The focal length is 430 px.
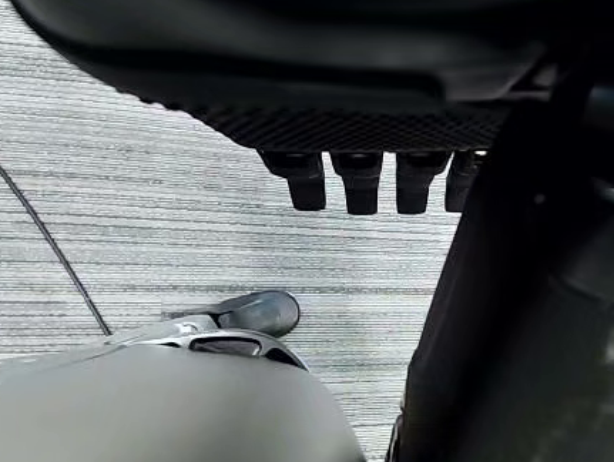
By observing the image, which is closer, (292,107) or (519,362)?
(519,362)

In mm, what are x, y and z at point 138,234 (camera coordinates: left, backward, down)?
(211, -612, 7)

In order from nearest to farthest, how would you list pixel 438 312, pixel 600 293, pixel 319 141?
pixel 600 293, pixel 438 312, pixel 319 141

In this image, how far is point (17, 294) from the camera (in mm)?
599

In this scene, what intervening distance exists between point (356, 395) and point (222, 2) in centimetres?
60.9

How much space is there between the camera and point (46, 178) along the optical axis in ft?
2.030

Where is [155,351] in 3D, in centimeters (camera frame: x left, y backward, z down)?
(3.9, -12.2, 3.2)

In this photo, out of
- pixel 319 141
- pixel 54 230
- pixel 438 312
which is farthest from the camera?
pixel 54 230

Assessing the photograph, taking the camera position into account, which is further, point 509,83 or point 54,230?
point 54,230

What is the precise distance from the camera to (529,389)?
4.6 cm

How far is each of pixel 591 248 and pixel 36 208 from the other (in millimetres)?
676

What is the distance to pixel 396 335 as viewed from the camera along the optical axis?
614 mm

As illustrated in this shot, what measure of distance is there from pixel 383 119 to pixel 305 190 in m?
0.101

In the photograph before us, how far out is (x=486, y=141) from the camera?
0.076m

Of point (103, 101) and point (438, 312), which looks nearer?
point (438, 312)

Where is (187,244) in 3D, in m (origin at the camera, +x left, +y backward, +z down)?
(0.153, -0.612, 0.020)

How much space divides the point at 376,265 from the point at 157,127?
1.142 feet

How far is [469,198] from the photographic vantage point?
0.188 feet

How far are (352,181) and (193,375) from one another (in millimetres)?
89

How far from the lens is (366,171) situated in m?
0.156

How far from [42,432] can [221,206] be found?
0.558 m

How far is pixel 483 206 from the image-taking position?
0.170 ft

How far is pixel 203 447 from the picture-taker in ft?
0.293
